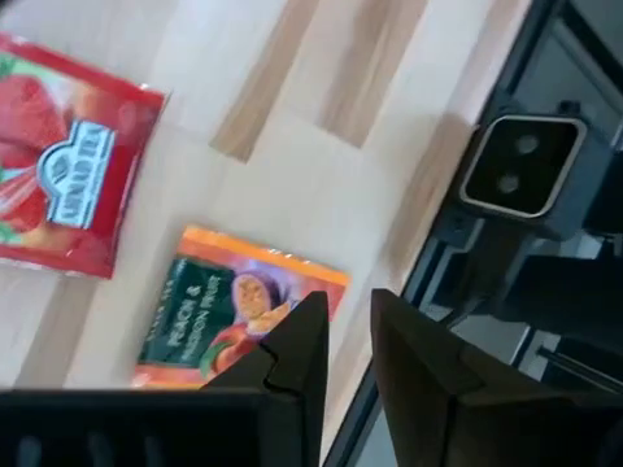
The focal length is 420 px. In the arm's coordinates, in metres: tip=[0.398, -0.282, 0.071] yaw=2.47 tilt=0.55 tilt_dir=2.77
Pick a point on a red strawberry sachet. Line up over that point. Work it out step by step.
Red strawberry sachet: at (27, 127)
Going straight down, the gripper lands at: (255, 258)
Offset right in the picture ≈ -0.071 m
Offset up in the picture ≈ 0.049 m
Picture right, in the arm's axes = (cos(yaw), sin(yaw)) = (cos(2.47), sin(2.47)) = (-0.783, 0.622)
Picture up, in the arm's axes = (-sin(yaw), cos(yaw)) = (-0.622, -0.783)
Move = offset right × picture right + offset up × picture up = -0.071 × (-0.783, 0.622) + 0.049 × (-0.622, -0.783) = (0.025, -0.083) m
New position = tip + move = (0.398, -0.282) + (0.025, -0.083) = (0.423, -0.365) m
Distance to move = √(0.025² + (-0.083)²) = 0.087 m
Lined up already (within 0.02 m)? 0.087 ≥ 0.02, so no
